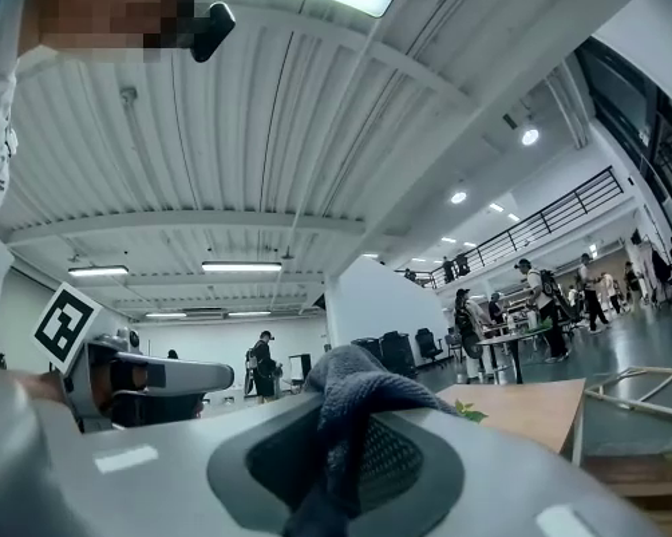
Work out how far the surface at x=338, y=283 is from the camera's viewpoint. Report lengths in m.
4.3 m

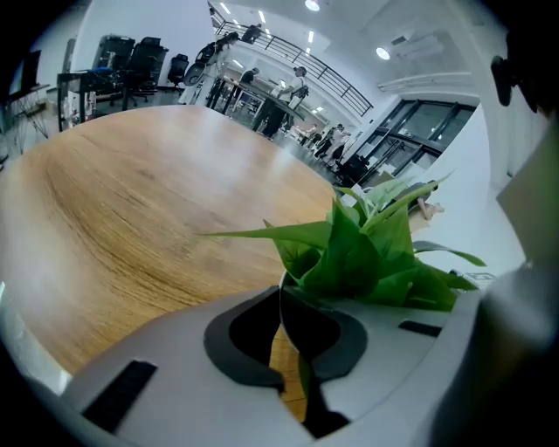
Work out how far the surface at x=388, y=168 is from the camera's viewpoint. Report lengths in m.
3.0 m

